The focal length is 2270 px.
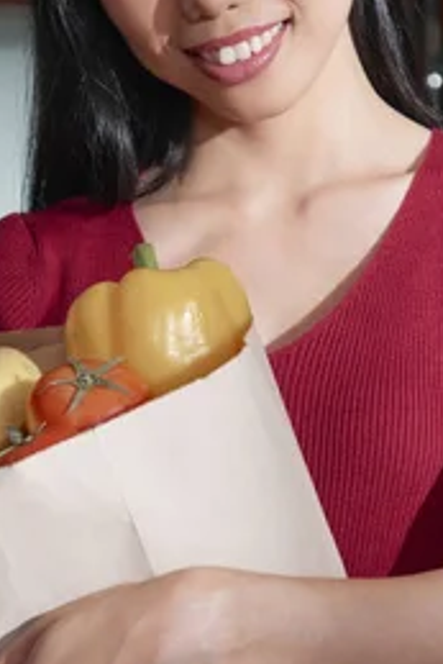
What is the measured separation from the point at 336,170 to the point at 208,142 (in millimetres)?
89

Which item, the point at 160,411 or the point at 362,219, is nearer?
the point at 160,411

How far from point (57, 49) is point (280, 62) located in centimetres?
22

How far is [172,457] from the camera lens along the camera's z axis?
101cm

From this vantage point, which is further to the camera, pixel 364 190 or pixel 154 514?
pixel 364 190

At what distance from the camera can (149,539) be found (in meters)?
1.01

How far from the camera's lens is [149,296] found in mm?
1051

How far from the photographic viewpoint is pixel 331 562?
110 cm

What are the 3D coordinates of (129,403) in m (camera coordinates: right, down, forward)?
(-0.04, 0.03, 1.01)

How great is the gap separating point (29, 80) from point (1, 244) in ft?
0.48

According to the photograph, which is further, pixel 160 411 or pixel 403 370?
pixel 403 370

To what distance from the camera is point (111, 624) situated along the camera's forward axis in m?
0.99

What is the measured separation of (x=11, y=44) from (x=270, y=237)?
189cm

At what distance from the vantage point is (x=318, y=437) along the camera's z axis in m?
1.26

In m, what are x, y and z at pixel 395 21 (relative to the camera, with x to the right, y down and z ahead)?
(0.11, -0.20, 1.42)

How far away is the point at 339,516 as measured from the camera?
1.26 meters

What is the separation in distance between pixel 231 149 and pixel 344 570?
0.34 metres

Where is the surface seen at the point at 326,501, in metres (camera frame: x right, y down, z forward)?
(0.06, 0.09, 1.26)

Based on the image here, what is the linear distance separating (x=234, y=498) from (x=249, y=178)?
382 mm

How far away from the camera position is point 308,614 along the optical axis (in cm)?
104

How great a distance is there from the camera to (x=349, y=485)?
1.26m
